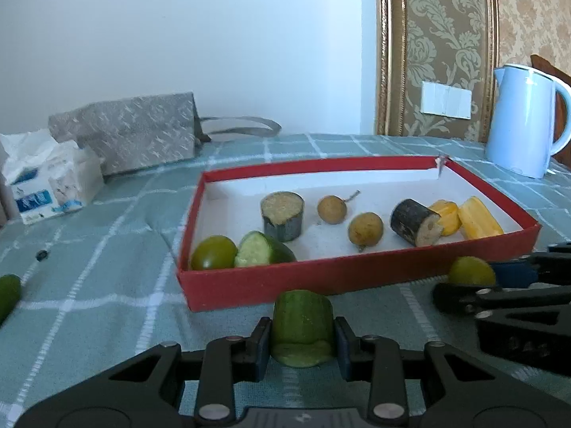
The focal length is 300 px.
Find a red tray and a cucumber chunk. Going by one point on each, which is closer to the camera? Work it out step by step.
Red tray: pixel (266, 277), depth ~ 17.5 cm
Cucumber chunk: pixel (302, 326), depth ~ 13.0 cm
Depths: 13.0 < 17.5
Answer: cucumber chunk
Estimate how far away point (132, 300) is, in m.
0.19
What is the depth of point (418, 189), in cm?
34.8
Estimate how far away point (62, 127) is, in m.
0.36
